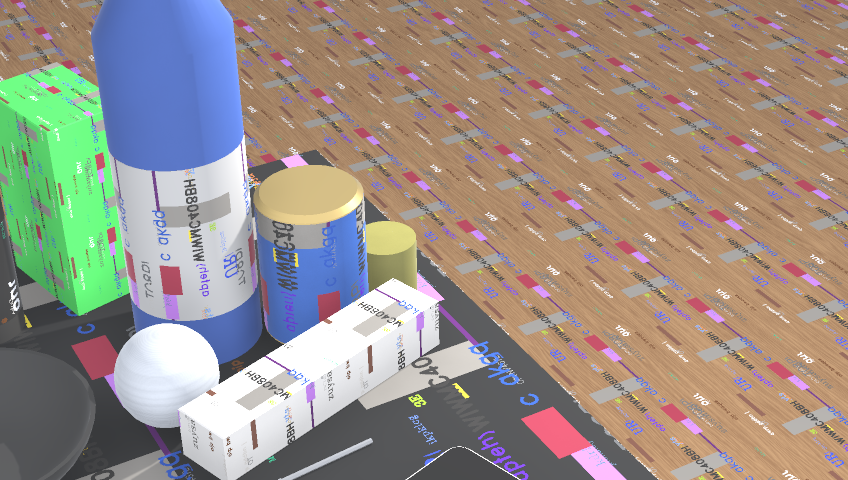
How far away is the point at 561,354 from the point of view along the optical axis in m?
2.033

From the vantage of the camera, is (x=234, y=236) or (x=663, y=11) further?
(x=663, y=11)

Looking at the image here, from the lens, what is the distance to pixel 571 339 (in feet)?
6.760

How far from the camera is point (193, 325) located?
101.1 centimetres

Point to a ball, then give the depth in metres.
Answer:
[164,373], 0.937 metres

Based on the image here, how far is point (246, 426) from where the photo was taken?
0.922 meters

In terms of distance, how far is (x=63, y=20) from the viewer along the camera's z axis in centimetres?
297.9

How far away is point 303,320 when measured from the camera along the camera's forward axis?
1.025 m

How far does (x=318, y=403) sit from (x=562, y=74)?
72.48 inches

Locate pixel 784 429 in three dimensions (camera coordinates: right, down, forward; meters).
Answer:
(0.451, 0.237, 1.893)

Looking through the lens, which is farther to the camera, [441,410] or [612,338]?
[612,338]

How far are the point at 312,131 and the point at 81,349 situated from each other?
5.072ft

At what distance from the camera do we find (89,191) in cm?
104.6

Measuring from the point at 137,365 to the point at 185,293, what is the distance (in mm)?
74

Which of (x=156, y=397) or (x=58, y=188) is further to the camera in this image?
(x=58, y=188)

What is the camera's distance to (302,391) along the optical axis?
3.119 ft

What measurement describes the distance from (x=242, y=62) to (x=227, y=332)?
1.834 m

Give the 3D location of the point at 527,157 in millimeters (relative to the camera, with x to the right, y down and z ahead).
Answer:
(170, -135, 2484)
